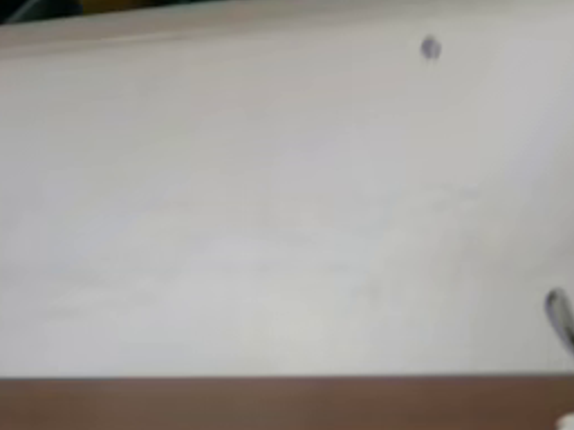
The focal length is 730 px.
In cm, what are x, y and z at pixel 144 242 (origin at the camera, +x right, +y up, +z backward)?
(-14.6, -2.8, -77.0)

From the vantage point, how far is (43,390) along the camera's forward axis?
81.6 cm

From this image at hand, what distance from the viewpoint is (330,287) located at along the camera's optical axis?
2.440ft

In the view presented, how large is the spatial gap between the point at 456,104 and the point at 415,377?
279 mm

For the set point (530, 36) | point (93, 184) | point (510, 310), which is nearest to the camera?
point (530, 36)

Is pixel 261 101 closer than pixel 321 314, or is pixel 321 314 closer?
pixel 261 101

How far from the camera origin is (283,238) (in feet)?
2.413

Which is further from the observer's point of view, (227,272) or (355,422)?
(227,272)

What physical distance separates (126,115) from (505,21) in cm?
37.3

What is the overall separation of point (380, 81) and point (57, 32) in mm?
321

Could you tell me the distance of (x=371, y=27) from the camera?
25.52 inches

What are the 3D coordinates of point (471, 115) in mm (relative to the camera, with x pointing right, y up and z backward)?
(170, 92, -656)

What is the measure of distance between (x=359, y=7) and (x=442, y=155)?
0.516 feet

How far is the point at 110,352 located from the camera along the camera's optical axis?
2.710 ft

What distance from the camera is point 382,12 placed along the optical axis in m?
0.643

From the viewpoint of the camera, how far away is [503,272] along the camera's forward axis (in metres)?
0.701

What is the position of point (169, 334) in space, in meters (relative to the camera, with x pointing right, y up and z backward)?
(-0.125, -0.127, -0.803)

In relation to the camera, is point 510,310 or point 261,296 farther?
point 261,296

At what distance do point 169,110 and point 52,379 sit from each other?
13.31 inches

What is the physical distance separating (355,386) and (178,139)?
0.303 metres

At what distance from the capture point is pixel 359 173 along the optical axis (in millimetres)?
697

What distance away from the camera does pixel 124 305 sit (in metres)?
0.801

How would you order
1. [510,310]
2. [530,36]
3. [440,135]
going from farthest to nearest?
[510,310], [440,135], [530,36]
